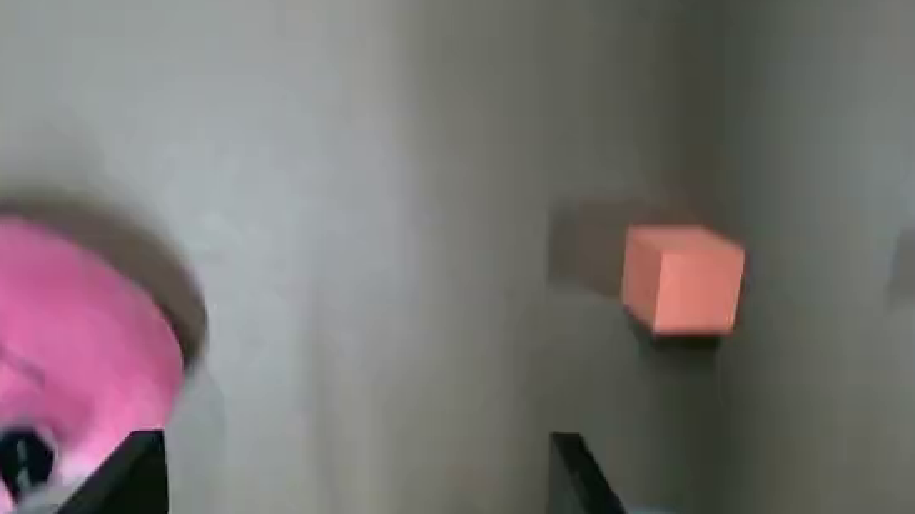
Say the depth of the pink plush. Use mm.
Answer: 377
I'm curious how wide the orange block is. Use mm.
Answer: 86
